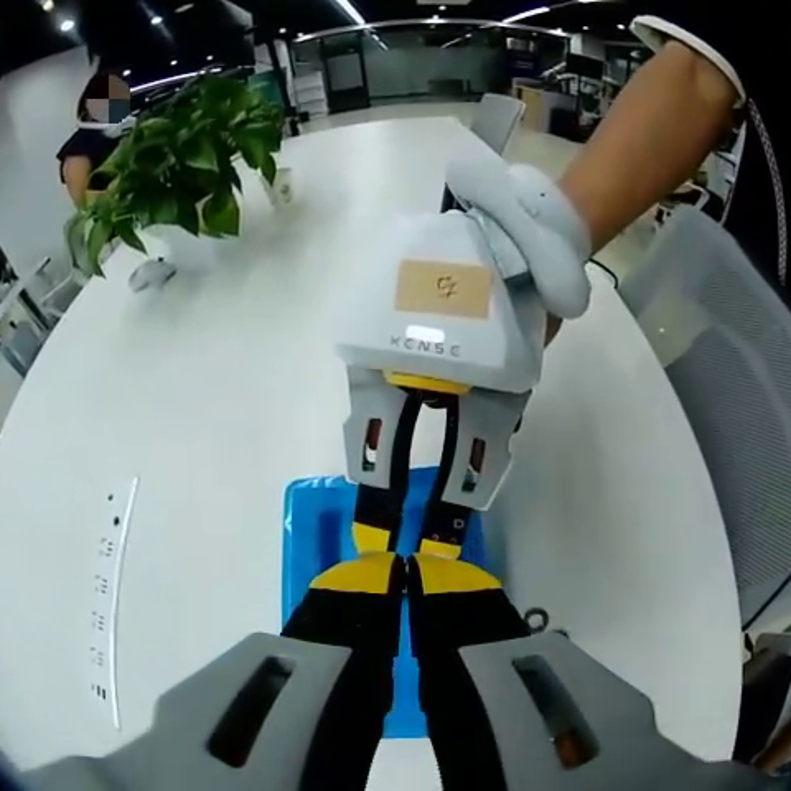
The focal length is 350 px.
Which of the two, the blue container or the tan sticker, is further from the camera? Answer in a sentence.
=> As for the blue container and the tan sticker, the farther away is the blue container.
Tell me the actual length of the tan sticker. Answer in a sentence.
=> The real-world length of the tan sticker comes to approximately 2.6cm.
